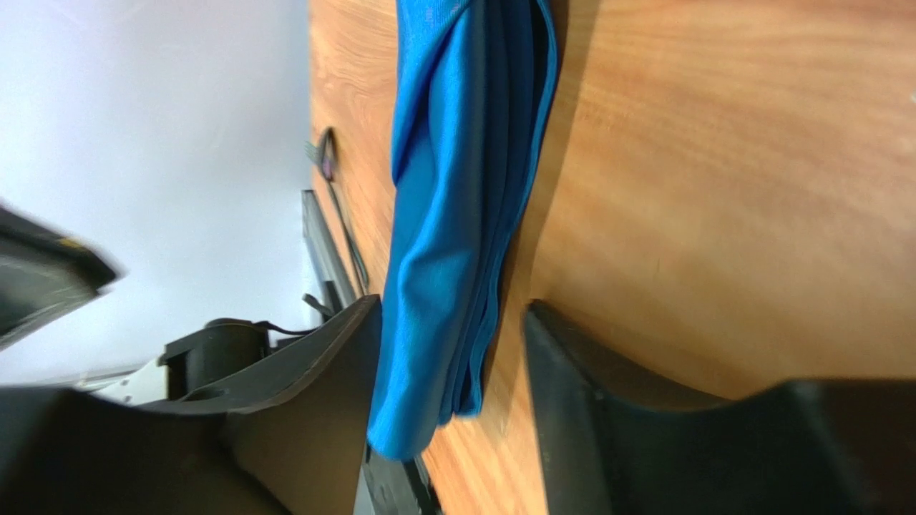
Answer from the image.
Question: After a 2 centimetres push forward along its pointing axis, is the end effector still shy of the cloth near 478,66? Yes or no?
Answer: yes

